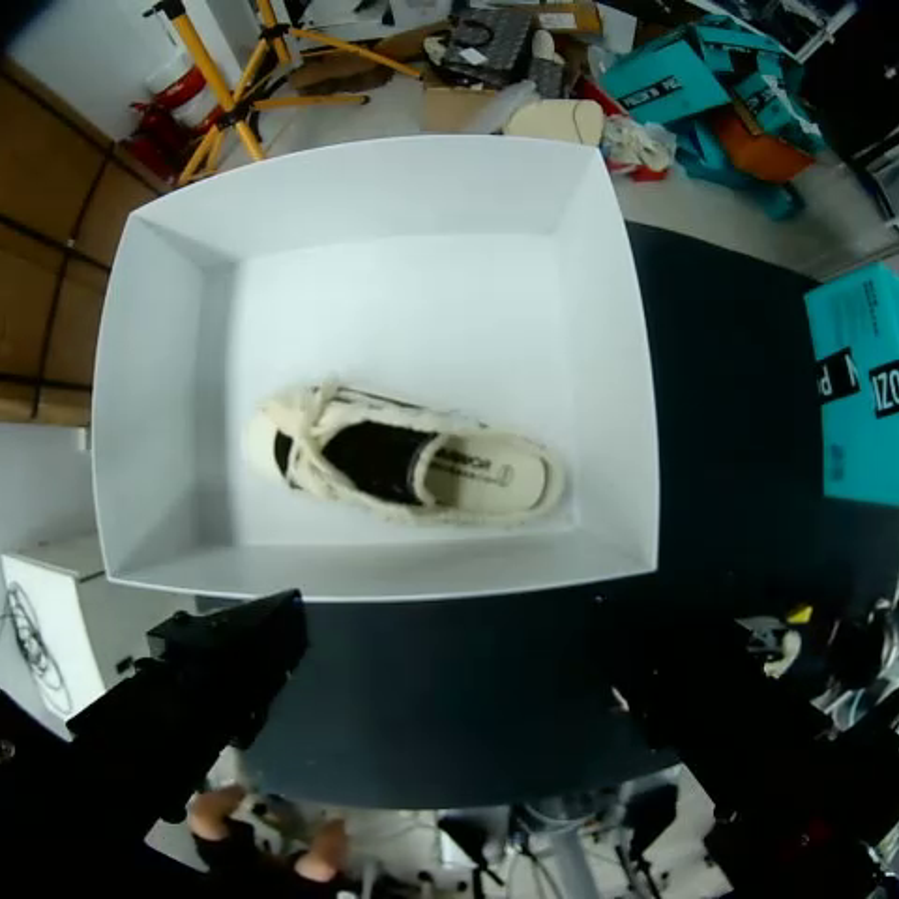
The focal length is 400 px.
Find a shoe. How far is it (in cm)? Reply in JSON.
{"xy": [403, 459], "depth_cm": 27.6}
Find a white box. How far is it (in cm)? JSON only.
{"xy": [444, 272], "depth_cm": 34.0}
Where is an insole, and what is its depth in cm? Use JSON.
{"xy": [482, 472], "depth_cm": 31.6}
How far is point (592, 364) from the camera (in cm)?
28.9
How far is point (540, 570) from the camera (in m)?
0.236
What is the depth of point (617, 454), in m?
0.260
